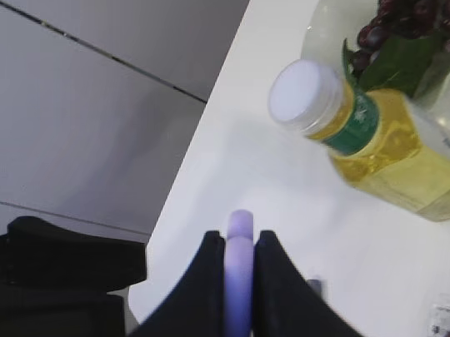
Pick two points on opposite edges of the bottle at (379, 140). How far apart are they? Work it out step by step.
Real size ≈ 6.6 cm
Opposite edges: (347, 182), (409, 104)
Size in the image = √((409 − 347)² + (182 − 104)²) = 100 px
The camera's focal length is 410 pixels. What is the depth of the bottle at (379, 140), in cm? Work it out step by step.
Distance from the camera = focal length × real size ÷ size in the image = 410 × 6.6 ÷ 100 = 27.1 cm
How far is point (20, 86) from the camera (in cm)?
91.7
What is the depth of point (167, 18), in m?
1.026
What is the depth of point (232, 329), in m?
0.089
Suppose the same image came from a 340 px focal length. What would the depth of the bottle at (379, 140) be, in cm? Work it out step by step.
Distance from the camera = focal length × real size ÷ size in the image = 340 × 6.6 ÷ 100 = 22.4 cm
